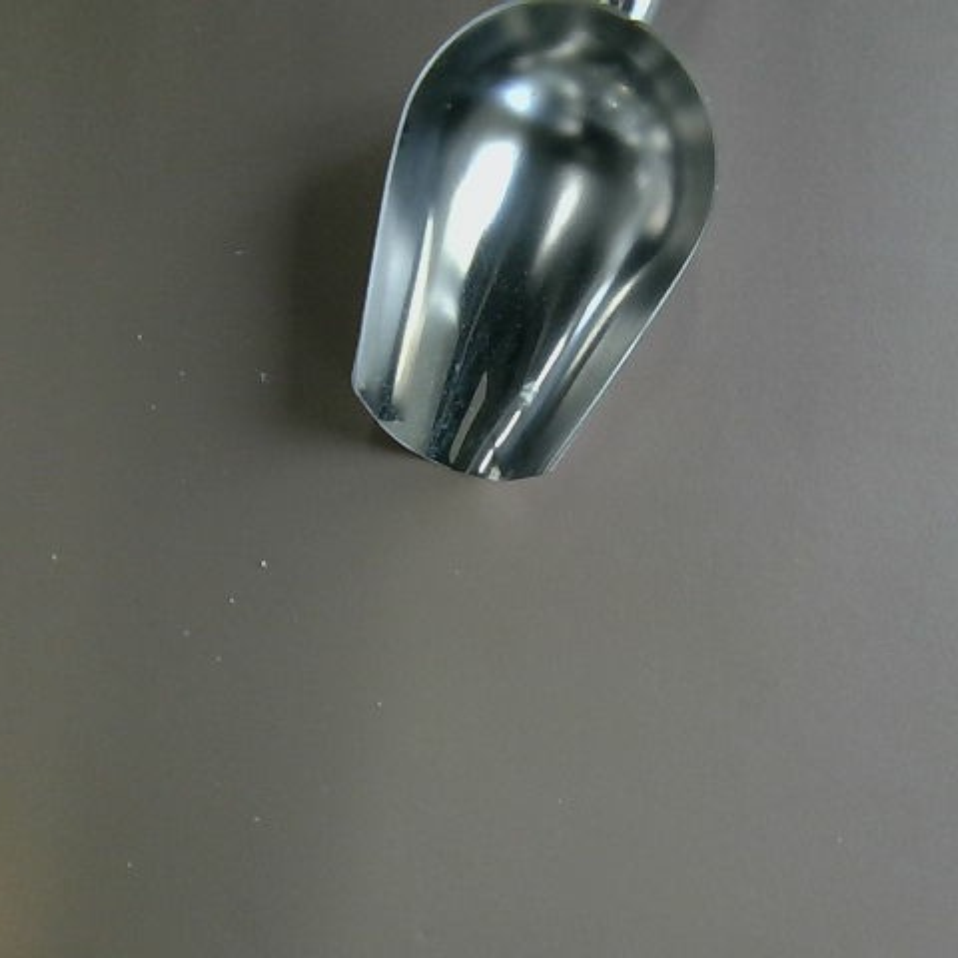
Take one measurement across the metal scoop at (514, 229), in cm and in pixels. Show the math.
Physical size ≈ 9.7 cm
Edges: (380, 205), (688, 261)
Apparent size = √((688 - 380)² + (261 - 205)²) = 313 px
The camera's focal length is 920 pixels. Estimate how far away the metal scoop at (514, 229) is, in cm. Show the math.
Depth = focal length · physical size / apparent size = 920 · 9.7 / 313 = 28.5 cm
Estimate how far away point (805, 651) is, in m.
0.324
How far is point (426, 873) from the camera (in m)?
0.318
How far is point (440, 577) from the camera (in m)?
0.319
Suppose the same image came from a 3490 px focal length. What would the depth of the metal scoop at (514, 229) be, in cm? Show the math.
Depth = focal length · physical size / apparent size = 3490 · 9.7 / 313 = 108.2 cm
